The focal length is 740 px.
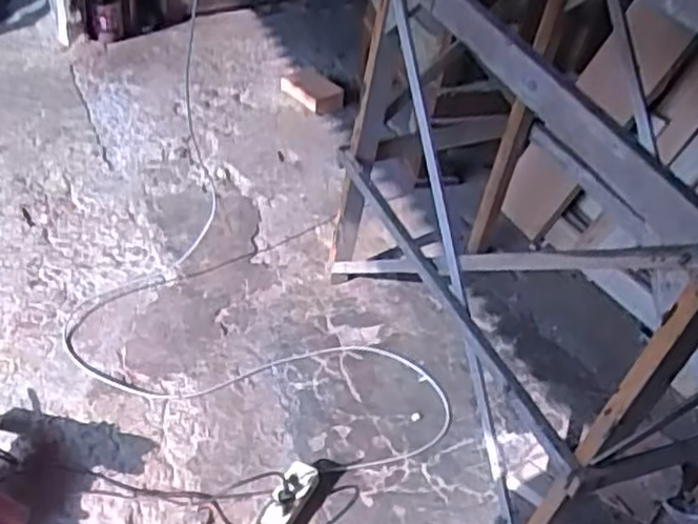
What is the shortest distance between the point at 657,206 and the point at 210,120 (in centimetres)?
174.1

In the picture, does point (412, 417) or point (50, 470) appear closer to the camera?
point (50, 470)

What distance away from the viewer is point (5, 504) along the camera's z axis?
127.6 centimetres

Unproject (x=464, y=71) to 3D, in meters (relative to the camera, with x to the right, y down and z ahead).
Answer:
(0.272, -0.459, 2.077)

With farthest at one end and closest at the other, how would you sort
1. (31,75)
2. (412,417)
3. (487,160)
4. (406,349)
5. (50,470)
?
(31,75) → (487,160) → (406,349) → (412,417) → (50,470)

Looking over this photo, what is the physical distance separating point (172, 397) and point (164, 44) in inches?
55.45

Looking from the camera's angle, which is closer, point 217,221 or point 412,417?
point 412,417

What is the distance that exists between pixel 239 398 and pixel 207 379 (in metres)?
0.088

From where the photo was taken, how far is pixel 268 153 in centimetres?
233.9

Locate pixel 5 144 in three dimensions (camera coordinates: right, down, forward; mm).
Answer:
(-1037, -347, 2222)

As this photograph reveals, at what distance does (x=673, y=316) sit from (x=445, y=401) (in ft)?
2.602

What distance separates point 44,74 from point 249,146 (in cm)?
77.6

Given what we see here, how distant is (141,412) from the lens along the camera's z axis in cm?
156.2

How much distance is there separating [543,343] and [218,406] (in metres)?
0.795

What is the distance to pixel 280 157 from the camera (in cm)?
231.8

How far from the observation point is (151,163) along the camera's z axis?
226.0 centimetres

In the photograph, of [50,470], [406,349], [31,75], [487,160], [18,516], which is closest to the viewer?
[18,516]

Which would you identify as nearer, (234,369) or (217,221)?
(234,369)

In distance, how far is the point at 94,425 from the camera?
1.518m

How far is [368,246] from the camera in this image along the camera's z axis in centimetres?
213.1

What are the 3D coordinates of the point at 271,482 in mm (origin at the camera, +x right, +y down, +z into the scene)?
(-154, 435, 1414)

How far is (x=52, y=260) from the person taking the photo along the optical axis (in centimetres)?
187.5

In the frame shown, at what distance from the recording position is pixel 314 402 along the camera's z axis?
1.653 m
